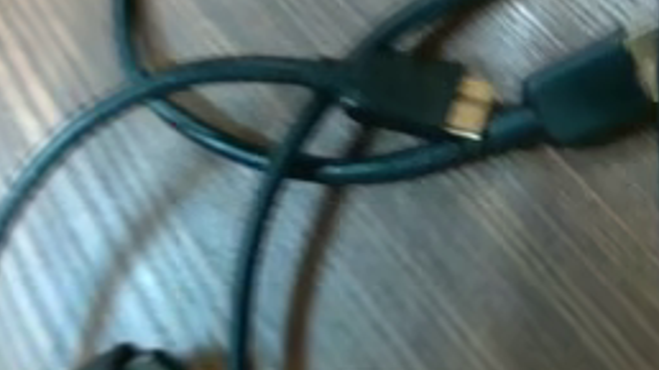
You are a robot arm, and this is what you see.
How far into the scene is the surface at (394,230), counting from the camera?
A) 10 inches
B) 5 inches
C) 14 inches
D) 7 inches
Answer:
D)
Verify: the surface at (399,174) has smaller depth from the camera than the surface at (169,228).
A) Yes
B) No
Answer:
A)
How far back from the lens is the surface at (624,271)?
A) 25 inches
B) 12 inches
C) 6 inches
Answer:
C)
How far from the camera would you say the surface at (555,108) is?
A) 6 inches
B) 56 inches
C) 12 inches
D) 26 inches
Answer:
A)
